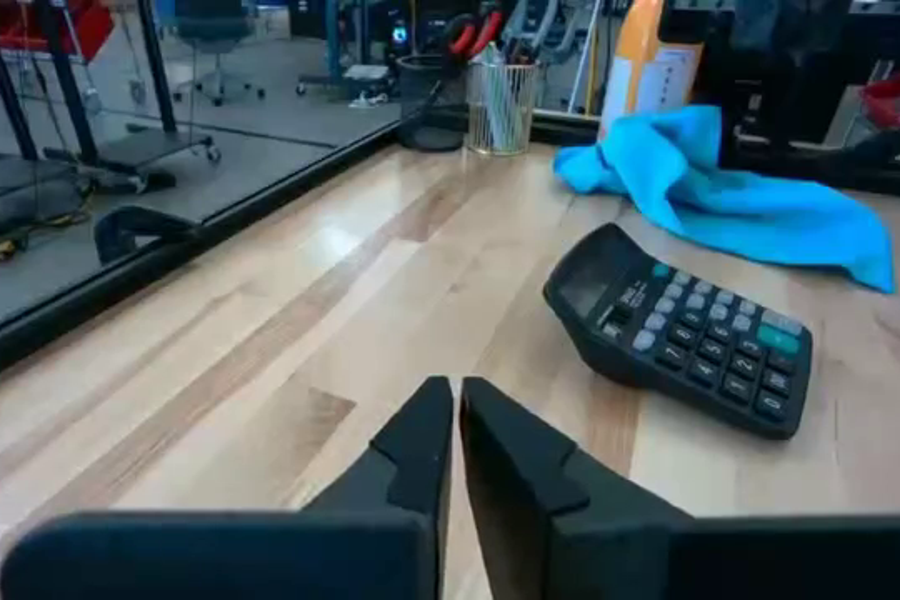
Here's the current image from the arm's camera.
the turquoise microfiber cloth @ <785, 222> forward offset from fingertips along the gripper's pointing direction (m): 0.319
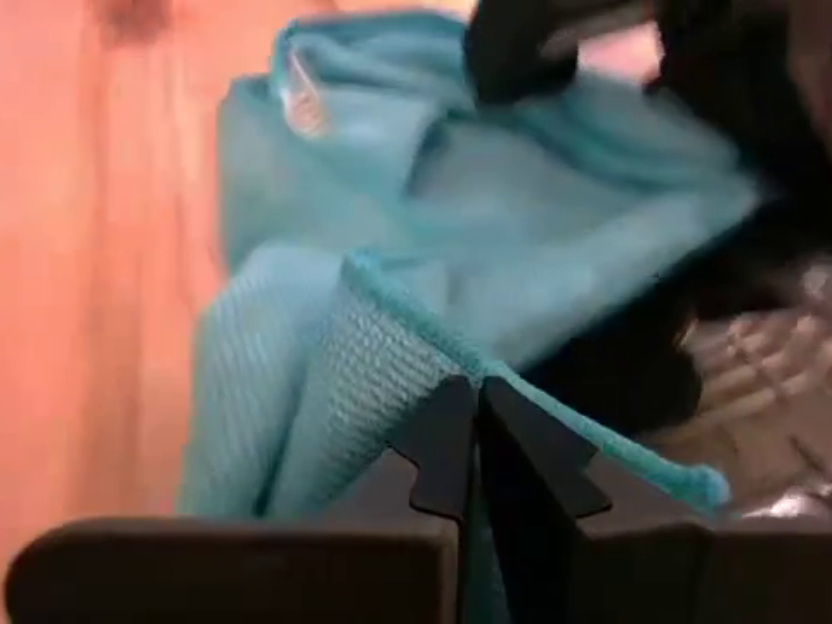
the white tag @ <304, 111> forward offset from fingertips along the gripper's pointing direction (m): 0.115
